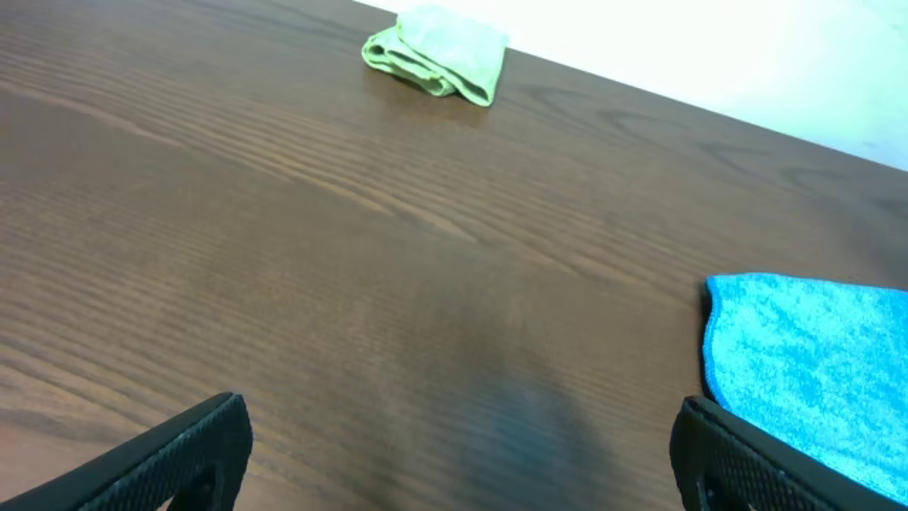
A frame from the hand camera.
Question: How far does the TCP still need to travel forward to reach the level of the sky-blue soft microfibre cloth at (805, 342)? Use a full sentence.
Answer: In the pointing direction, the distance still to close between the jaws and the sky-blue soft microfibre cloth at (805, 342) is 18.1 cm.

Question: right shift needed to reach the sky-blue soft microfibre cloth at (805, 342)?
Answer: yes

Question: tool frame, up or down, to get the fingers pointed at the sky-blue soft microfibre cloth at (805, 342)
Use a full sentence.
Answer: In the gripper's own frame, pointing straight at the sky-blue soft microfibre cloth at (805, 342) requires the gripper to move down.

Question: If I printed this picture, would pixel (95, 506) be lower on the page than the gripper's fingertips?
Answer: Yes.

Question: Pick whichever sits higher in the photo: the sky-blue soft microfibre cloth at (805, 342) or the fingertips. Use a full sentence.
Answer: The sky-blue soft microfibre cloth at (805, 342) is higher in the photo.

